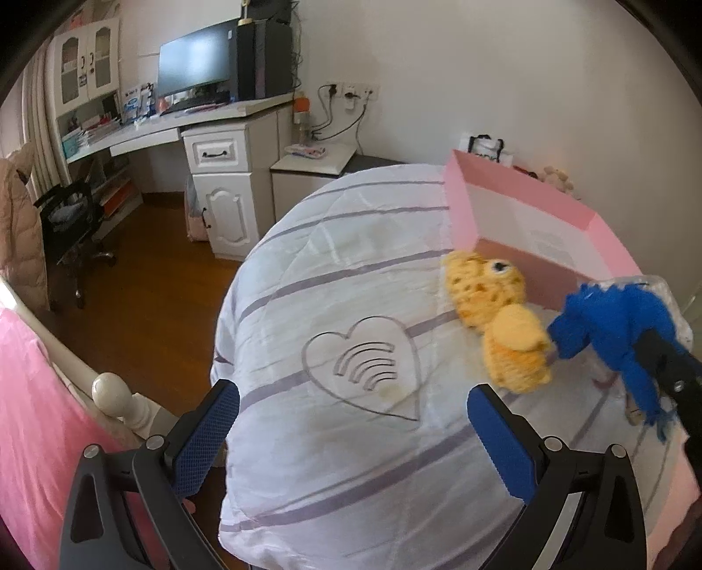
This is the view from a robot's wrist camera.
point (185, 111) distance to camera (mm) ... 985
the desk at (189, 123) observed depth (mm) ... 893
yellow knitted toy (x, y) ... (496, 298)
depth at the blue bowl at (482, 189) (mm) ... not visible
